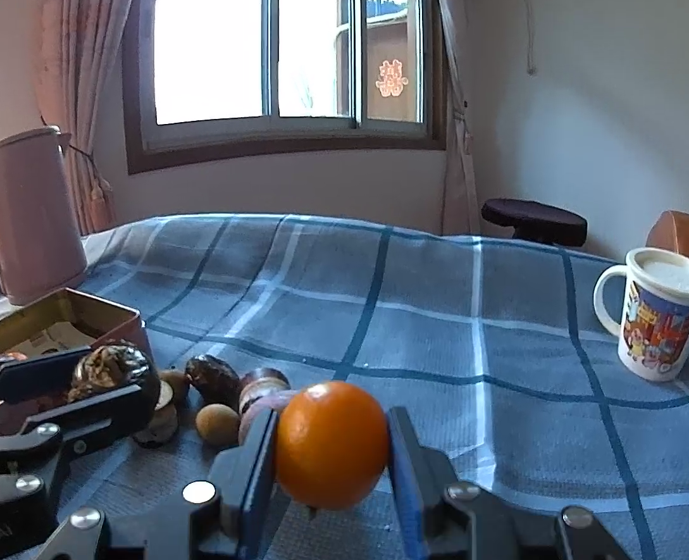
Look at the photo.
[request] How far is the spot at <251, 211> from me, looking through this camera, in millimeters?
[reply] 1505
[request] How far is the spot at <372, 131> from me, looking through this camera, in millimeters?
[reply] 1947
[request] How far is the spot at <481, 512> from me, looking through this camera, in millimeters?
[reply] 66
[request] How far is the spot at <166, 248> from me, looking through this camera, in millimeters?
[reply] 472
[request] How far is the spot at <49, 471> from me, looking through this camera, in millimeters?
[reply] 76
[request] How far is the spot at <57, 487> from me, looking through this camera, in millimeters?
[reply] 75
